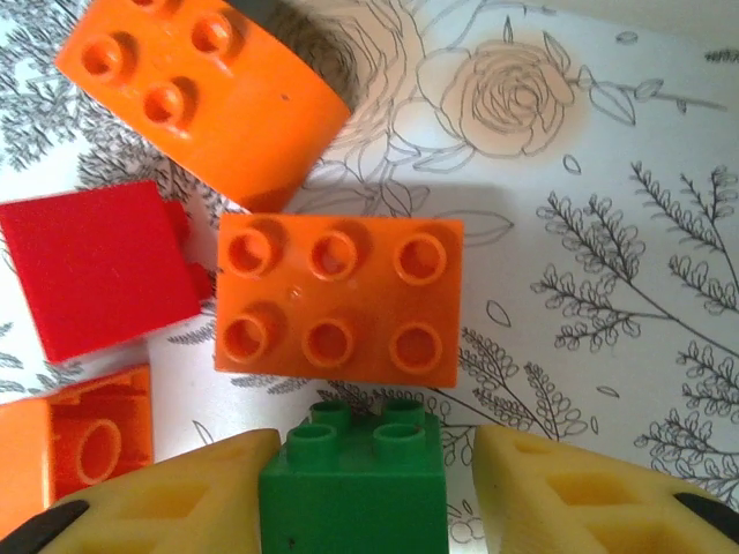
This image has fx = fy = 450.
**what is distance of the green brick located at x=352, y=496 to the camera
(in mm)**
That's 72 mm.

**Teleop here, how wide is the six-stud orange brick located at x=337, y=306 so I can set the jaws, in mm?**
Just about 31 mm.

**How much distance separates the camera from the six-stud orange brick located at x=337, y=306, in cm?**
The six-stud orange brick located at x=337, y=306 sits about 8.6 cm away.

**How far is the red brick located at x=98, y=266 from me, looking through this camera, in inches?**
Estimated at 3.5 in.

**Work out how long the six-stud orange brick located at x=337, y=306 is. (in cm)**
4.7 cm.

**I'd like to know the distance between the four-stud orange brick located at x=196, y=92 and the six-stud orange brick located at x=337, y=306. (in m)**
About 0.051 m.

